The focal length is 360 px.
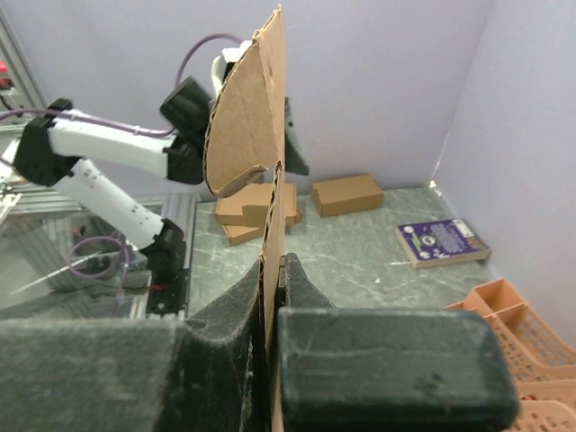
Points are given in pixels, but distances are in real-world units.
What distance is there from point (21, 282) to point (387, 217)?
45.86 inches

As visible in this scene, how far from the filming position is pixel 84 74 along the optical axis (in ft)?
2.500

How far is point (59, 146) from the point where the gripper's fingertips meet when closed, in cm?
50.8

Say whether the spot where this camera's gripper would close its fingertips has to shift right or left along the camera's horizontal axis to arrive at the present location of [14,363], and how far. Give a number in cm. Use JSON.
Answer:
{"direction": "left", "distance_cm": 2.2}

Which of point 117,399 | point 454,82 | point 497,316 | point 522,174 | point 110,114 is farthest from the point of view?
point 454,82

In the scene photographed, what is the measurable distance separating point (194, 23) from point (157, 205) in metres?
0.494

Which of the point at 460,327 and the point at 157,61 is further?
the point at 157,61

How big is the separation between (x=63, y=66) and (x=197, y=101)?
1.518 feet

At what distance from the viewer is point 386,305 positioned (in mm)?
785

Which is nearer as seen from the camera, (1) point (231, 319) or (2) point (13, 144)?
(1) point (231, 319)

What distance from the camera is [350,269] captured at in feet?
2.805

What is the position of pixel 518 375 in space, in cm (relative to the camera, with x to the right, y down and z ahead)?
(41.2, 29.8, 64.3)

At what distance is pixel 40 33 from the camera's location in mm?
700

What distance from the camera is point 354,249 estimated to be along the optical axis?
0.900 m

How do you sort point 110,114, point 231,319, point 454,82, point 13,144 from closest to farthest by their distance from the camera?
1. point 231,319
2. point 110,114
3. point 454,82
4. point 13,144

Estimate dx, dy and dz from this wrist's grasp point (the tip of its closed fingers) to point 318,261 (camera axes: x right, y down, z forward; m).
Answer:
(0.060, 0.101, 0.721)

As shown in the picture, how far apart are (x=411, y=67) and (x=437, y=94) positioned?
0.117 meters

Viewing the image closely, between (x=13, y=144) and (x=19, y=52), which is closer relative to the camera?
(x=19, y=52)

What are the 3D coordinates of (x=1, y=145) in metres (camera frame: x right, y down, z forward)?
(-1.013, -0.235, 1.209)

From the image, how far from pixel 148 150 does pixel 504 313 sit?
713mm

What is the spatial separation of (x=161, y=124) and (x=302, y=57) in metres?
0.379

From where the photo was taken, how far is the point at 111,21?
0.703 metres

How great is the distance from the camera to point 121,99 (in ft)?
2.659

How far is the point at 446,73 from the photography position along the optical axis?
885mm

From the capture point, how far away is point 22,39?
701 millimetres

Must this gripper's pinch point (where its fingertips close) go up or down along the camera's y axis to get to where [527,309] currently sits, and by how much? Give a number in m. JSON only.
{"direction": "down", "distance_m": 0.172}

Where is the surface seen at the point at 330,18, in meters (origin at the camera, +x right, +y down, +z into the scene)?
(0.078, -0.421, 0.759)
